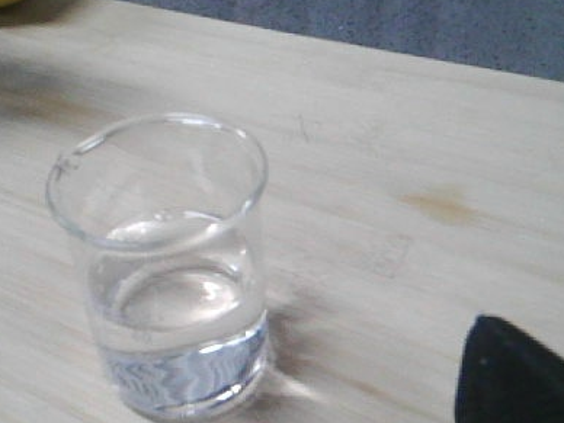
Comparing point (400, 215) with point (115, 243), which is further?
point (400, 215)

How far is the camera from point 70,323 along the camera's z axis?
201 millimetres

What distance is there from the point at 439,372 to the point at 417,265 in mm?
39

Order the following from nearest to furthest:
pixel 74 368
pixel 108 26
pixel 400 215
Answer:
pixel 74 368 < pixel 400 215 < pixel 108 26

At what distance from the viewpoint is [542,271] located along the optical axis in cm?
21.4

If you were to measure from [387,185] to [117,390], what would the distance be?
11.6 centimetres

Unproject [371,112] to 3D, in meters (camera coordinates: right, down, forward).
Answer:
(0.036, -0.040, 0.286)

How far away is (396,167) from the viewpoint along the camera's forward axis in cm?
25.6

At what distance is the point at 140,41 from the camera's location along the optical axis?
0.34 m

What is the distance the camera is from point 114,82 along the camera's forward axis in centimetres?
31.2

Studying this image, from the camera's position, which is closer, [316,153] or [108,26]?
[316,153]

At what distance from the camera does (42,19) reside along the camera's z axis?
364 millimetres

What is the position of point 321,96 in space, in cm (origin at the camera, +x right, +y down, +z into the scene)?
(1.7, -4.8, 29.6)

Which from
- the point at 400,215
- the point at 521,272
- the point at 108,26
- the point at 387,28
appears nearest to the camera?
the point at 521,272

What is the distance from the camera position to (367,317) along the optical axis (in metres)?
0.20

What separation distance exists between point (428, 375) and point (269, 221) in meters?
0.07

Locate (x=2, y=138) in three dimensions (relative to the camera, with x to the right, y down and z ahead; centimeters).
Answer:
(-11.2, -2.9, 27.8)

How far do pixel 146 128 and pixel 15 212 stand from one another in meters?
0.09

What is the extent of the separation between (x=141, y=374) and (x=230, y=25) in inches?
8.73

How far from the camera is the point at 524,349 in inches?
4.07

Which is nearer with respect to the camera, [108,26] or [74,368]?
[74,368]

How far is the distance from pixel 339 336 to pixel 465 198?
0.245ft

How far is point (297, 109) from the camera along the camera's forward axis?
290 millimetres
